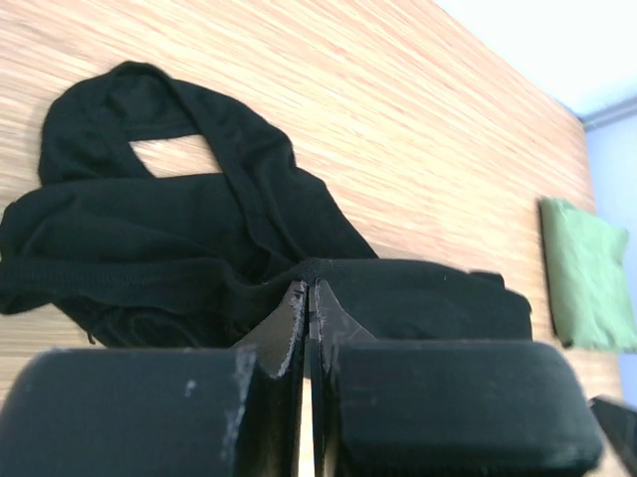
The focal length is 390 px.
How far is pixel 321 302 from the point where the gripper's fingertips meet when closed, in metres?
0.031

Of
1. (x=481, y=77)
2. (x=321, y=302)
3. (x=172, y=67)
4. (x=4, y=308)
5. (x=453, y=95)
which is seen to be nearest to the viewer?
(x=321, y=302)

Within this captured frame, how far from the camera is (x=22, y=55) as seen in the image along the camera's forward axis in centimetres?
22.3

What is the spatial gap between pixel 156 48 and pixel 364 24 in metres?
0.239

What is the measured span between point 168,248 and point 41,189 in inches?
2.94

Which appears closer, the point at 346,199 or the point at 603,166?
the point at 346,199

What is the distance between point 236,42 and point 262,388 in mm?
330

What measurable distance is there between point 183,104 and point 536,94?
0.627 metres

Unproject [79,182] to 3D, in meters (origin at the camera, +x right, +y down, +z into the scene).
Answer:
(-0.139, -0.034, 0.224)

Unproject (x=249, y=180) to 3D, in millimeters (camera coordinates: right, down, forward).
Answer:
(-53, -45, 293)

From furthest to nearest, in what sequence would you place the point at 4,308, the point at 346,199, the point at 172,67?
the point at 346,199
the point at 172,67
the point at 4,308

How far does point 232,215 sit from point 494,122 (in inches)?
17.16

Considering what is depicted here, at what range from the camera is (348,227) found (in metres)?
0.337

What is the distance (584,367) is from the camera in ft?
1.865

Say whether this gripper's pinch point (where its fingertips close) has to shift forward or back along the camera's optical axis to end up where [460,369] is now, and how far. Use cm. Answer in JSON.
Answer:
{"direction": "back", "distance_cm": 11.6}

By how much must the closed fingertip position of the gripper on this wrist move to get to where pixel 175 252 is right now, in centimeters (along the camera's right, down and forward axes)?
(-8.8, -1.0, 9.9)

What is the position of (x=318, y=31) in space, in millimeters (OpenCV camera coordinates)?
(-1, -201, 372)

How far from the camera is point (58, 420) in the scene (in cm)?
3.0

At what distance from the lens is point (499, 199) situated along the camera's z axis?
1.686 feet

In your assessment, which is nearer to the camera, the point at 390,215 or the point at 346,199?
the point at 346,199

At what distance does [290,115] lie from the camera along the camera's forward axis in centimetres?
33.2

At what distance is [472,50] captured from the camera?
0.552m

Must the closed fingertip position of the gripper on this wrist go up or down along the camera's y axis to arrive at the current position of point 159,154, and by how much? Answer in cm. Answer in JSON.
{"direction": "up", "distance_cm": 7.6}

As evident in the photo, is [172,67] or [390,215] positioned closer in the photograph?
[172,67]

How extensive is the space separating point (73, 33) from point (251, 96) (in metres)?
0.123

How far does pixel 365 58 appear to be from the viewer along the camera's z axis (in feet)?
1.334

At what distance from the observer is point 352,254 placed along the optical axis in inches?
13.05
